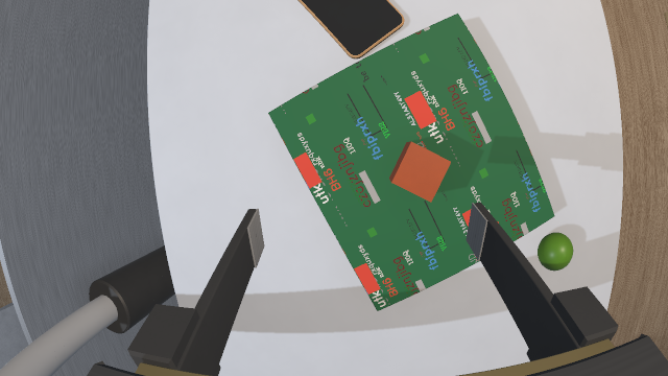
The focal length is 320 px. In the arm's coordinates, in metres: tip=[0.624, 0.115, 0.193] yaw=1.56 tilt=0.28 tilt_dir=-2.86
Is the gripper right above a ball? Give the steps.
Ball: at (555, 251)
Where the gripper would land: (369, 187)
Error right in the image: about 0.199 m
Error up in the image: about -0.067 m
Image right, in the arm's axes = (cos(yaw), sin(yaw)) = (cos(1.56), sin(1.56)) = (0.011, 1.000)
Image up, in the arm's axes = (-sin(yaw), cos(yaw)) = (-1.000, 0.011)
Move = error right * image right + error up * image up = 0.199 * (0.011, 1.000) + (-0.067) * (-1.000, 0.011) = (0.069, 0.198) m
Target = tip + move = (0.624, 0.115) + (0.069, 0.198) = (0.693, 0.313) m
Distance to move = sqrt(0.069^2 + 0.198^2) = 0.210 m
Lined up (within 0.02 m)? 0.210 >= 0.02, so no
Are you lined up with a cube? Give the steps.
Cube: at (420, 170)
Where the gripper would land: (369, 187)
Error right in the image: about 0.042 m
Error up in the image: about 0.018 m
Image right, in the arm's axes = (cos(yaw), sin(yaw)) = (cos(1.56), sin(1.56)) = (0.011, 1.000)
Image up, in the arm's axes = (-sin(yaw), cos(yaw)) = (-1.000, 0.011)
Move = error right * image right + error up * image up = 0.042 * (0.011, 1.000) + 0.018 * (-1.000, 0.011) = (-0.018, 0.042) m
Target = tip + move = (0.624, 0.115) + (-0.018, 0.042) = (0.606, 0.157) m
Distance to move = sqrt((-0.018)^2 + 0.042^2) = 0.046 m
Lined up (within 0.02 m)? 0.046 >= 0.02, so no
